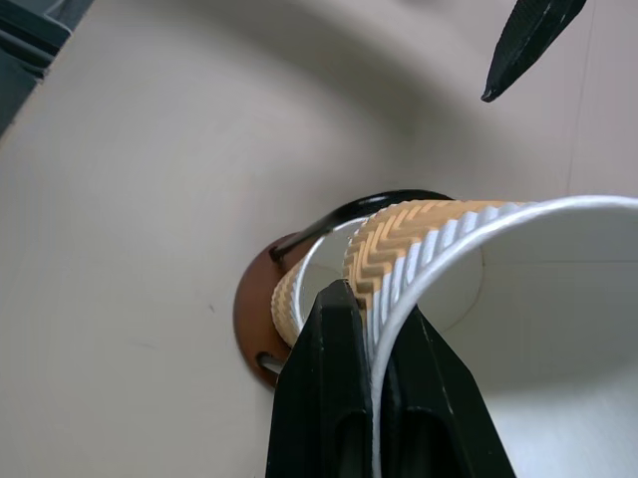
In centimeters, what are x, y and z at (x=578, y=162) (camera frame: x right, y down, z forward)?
(26.0, -7.5, 38.4)

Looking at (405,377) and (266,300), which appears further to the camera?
(266,300)

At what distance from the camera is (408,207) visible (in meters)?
0.090

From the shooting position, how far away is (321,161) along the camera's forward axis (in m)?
0.281

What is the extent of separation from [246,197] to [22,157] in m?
0.126

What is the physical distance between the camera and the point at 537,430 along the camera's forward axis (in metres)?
0.104

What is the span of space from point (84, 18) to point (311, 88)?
151mm

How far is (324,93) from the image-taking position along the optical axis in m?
0.293

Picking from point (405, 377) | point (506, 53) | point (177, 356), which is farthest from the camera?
point (177, 356)

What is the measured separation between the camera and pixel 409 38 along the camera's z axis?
0.334m

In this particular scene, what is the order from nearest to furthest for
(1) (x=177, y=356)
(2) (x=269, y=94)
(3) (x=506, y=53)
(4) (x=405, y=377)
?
(4) (x=405, y=377)
(3) (x=506, y=53)
(1) (x=177, y=356)
(2) (x=269, y=94)

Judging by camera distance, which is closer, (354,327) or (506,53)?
(354,327)

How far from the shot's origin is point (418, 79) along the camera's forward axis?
1.080ft

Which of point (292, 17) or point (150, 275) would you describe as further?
point (292, 17)

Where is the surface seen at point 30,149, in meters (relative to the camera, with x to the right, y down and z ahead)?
(-0.159, -0.050, 0.216)

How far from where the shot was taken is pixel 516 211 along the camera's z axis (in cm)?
6.0

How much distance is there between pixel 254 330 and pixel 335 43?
22.5cm

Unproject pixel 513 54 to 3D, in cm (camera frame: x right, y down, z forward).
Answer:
(6.6, -6.2, 13.0)

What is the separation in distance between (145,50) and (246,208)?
120mm

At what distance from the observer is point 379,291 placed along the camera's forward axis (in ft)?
0.234

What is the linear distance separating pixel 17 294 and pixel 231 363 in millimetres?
119

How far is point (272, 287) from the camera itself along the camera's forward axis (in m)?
0.240

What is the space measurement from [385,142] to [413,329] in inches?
10.08
